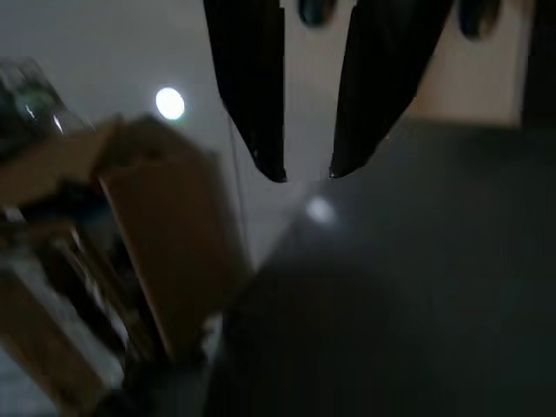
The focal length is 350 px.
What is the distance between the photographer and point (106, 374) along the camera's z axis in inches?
16.00

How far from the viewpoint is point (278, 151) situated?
8.1 centimetres

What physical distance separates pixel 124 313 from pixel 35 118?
43.7 centimetres

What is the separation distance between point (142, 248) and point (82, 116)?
0.374 metres

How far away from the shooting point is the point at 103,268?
16.72 inches

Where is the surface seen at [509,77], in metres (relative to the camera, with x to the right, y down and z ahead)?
(0.439, -0.263, 0.646)

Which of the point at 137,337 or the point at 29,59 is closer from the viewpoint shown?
the point at 137,337

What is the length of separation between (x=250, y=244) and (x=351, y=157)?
695 millimetres

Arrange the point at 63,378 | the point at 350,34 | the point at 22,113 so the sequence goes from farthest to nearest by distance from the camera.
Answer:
the point at 22,113 > the point at 63,378 > the point at 350,34

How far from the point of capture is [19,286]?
1.178ft

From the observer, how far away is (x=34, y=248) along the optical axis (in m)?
0.378

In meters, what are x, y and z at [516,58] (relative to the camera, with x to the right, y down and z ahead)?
(0.445, -0.295, 0.637)

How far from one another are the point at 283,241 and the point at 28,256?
49.3cm

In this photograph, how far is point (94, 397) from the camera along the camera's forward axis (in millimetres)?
395

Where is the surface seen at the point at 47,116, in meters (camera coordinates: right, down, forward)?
(-0.431, -0.186, 0.635)

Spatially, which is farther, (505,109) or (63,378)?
(505,109)

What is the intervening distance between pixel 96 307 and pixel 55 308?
0.141 ft

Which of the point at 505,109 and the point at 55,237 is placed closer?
the point at 55,237

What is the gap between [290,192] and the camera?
0.733 m

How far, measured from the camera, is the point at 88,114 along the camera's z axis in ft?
2.152

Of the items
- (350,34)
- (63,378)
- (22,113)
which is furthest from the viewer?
(22,113)

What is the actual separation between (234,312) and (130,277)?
1.338 ft

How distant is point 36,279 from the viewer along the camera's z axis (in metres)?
0.370
